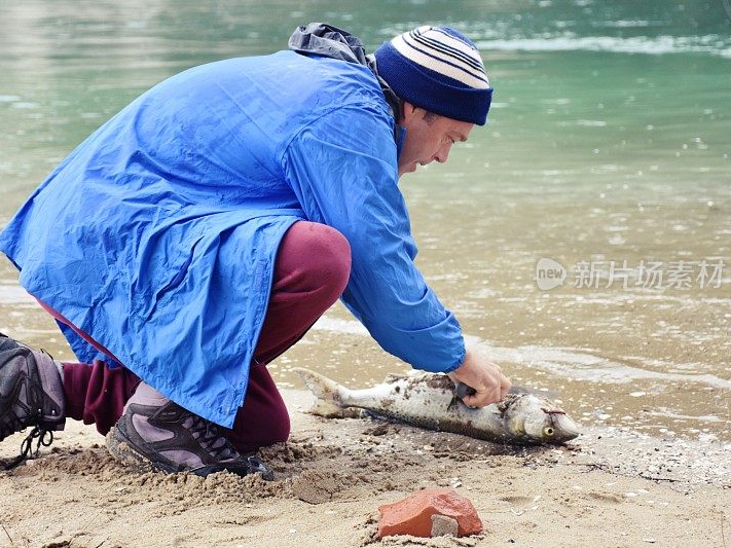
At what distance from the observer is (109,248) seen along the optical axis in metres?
6.09

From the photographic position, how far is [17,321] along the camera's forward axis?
34.1ft

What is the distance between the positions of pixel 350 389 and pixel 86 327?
252cm

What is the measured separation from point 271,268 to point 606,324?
4.33 meters

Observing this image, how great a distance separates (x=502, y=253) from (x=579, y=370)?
3.65 meters

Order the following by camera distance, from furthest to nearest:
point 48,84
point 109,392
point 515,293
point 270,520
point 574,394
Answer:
point 48,84, point 515,293, point 574,394, point 109,392, point 270,520

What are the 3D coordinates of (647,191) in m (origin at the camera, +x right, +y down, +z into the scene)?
(2.03, -0.59, 15.65)

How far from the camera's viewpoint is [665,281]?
36.6 feet

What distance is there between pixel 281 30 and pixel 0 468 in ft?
125

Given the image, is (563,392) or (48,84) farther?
(48,84)

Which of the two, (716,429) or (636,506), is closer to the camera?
(636,506)

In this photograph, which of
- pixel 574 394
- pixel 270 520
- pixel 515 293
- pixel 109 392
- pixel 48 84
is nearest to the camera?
pixel 270 520

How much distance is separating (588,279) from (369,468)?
4651 millimetres

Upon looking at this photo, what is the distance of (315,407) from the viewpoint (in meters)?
7.94

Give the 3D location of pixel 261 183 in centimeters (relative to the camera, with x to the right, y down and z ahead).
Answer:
(-29, -25, 611)

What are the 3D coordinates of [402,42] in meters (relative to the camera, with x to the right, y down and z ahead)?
(0.11, -0.68, 6.37)

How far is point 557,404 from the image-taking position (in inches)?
320

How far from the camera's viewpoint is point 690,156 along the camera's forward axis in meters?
18.3

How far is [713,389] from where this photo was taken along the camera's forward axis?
27.2 ft

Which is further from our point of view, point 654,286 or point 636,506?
point 654,286

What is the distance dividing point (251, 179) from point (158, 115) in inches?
16.5

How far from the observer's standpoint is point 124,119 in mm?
6476

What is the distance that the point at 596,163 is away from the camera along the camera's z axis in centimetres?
1801
